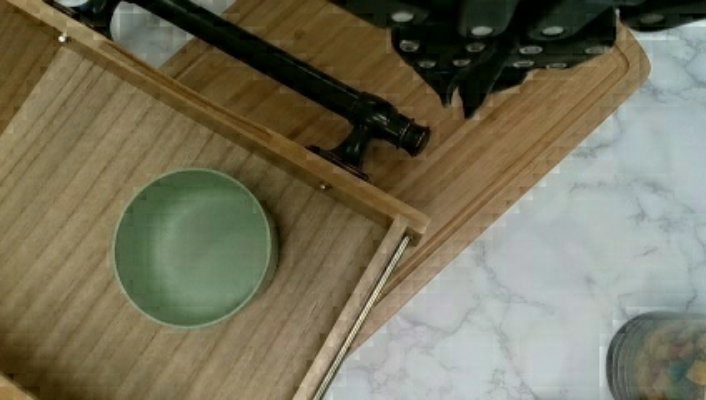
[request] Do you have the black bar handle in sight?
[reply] yes
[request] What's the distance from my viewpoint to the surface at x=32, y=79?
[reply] approximately 0.453 meters
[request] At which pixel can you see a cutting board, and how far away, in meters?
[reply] x=533, y=134, 0.430 meters
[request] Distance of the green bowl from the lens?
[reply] approximately 0.415 meters
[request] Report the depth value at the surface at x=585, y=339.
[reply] approximately 0.418 meters
